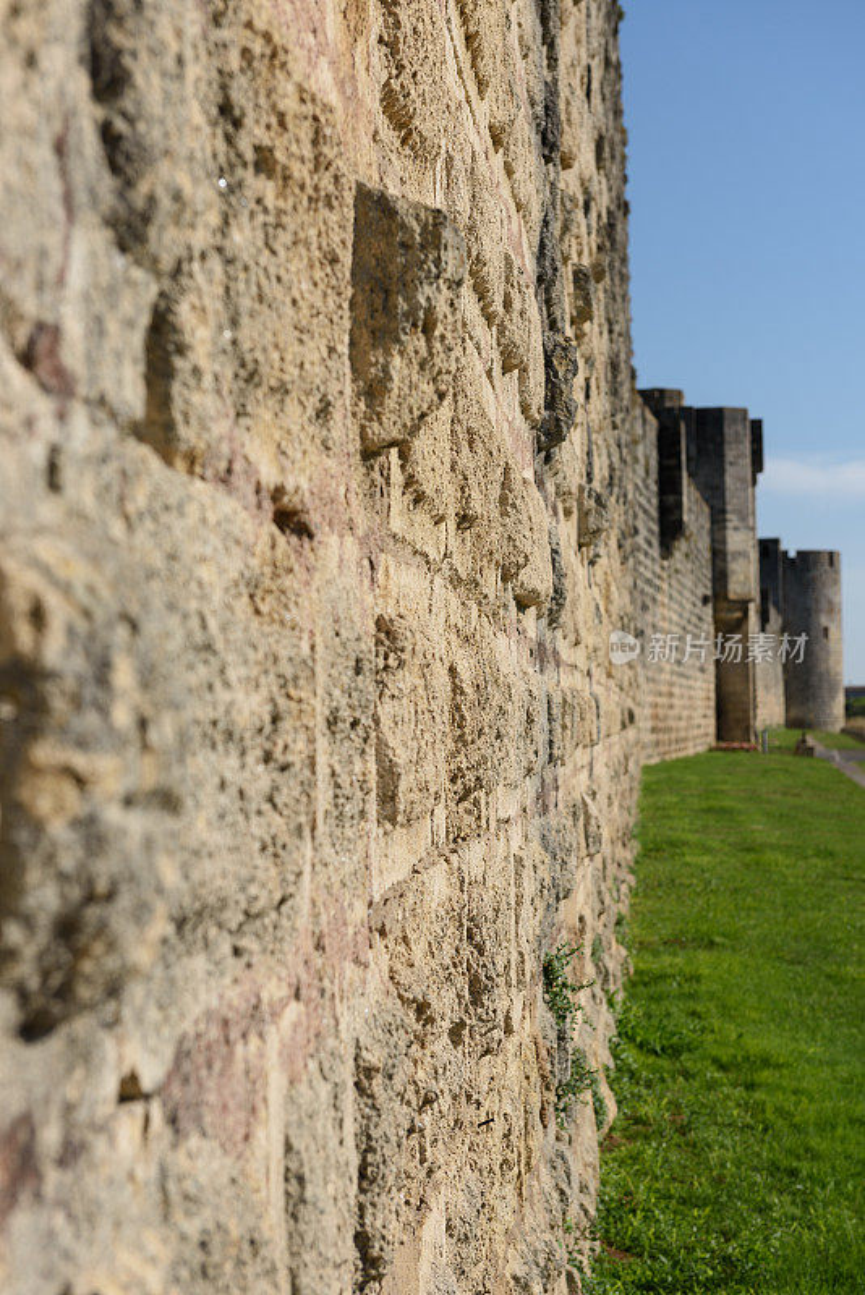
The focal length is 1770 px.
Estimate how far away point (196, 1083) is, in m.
3.491
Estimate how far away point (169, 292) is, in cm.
348.0
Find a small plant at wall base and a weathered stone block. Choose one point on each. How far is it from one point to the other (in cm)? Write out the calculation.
Small plant at wall base: at (562, 986), depth: about 416.5 cm
Weathered stone block: at (400, 314), depth: about 363.7 cm
Difference in the image plane: about 153.2 cm
Depth difference = 416.5 - 363.7 = 52.8 cm
Distance = sqrt(difference in the image plane^2 + depth difference^2) = sqrt(153.2^2 + 52.8^2) = 162.0 cm
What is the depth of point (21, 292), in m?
3.430
